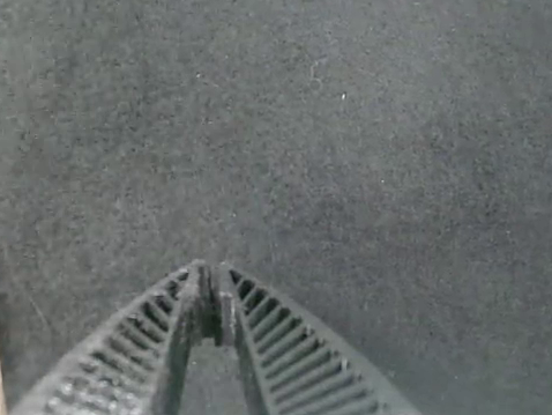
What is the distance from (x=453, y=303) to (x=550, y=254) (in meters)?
0.034

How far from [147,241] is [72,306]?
3.1 centimetres

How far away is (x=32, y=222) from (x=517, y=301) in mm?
155

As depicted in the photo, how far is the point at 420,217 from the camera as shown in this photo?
0.168 metres

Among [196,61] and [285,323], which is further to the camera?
[196,61]

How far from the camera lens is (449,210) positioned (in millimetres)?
169

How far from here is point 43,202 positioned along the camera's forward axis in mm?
169

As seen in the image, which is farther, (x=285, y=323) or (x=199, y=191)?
(x=199, y=191)

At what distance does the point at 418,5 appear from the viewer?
0.181 meters

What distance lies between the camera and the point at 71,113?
174 millimetres

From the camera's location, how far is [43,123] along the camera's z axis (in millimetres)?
174

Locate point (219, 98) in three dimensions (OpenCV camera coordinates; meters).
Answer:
(-0.019, -0.036, 0.175)

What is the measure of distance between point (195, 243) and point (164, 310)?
2.15 inches

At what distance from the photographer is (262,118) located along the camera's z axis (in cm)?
17.4

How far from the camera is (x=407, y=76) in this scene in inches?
6.96

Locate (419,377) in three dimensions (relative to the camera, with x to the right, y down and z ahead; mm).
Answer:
(43, 51, 160)

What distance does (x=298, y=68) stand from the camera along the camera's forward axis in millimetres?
177

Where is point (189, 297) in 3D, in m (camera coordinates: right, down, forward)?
(-0.019, 0.020, 0.116)

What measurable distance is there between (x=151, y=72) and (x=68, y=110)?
31 mm

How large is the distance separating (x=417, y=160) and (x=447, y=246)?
0.029 metres

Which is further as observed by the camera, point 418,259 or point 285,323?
point 418,259
